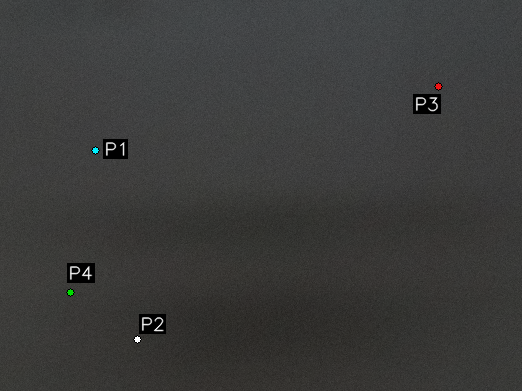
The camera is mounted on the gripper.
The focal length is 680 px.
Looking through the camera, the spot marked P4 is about 52.0 centimetres away.
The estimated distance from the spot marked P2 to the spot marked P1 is 15.0 centimetres.
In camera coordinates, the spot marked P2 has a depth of 52.5 centimetres.
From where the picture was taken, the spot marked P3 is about 48.0 centimetres away.
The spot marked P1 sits 49.9 centimetres from the camera.
